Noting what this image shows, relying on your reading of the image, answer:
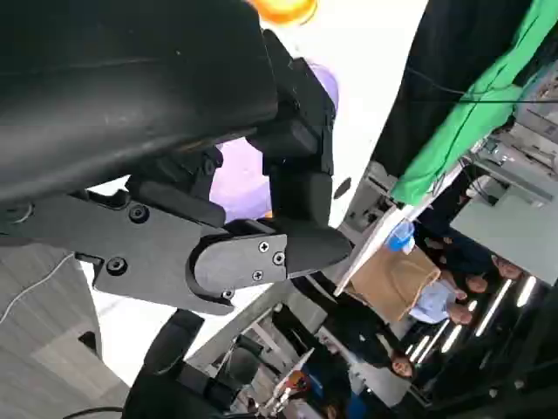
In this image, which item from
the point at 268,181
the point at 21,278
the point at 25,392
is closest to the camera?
the point at 268,181

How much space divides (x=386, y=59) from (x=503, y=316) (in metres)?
4.511

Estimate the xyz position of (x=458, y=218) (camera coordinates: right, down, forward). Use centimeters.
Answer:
(62.1, 2.8, 121.6)

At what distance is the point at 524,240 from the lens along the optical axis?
3.738 ft

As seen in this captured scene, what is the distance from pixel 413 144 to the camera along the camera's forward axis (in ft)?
2.697

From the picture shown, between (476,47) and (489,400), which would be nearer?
(476,47)

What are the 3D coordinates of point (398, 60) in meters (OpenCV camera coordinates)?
(0.175, -0.229, 0.518)

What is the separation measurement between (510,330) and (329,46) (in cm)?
463.8

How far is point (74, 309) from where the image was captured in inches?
54.15

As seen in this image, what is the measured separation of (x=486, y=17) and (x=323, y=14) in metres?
0.465

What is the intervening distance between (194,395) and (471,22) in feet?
2.428

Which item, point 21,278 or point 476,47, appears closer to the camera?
point 476,47

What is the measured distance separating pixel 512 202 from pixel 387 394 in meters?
3.776

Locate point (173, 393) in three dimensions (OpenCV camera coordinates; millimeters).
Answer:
(-86, 144, 268)

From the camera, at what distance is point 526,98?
117.8 cm

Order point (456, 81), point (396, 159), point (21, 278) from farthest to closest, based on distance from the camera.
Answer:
point (21, 278)
point (396, 159)
point (456, 81)

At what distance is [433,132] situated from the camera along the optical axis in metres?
0.778

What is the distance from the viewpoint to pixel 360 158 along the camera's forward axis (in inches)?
26.42

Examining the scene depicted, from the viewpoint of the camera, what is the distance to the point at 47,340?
4.493ft

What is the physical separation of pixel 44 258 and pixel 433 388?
4589mm

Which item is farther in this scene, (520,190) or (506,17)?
(520,190)

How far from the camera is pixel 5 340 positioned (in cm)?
120.2

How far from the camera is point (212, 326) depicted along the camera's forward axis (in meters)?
0.654
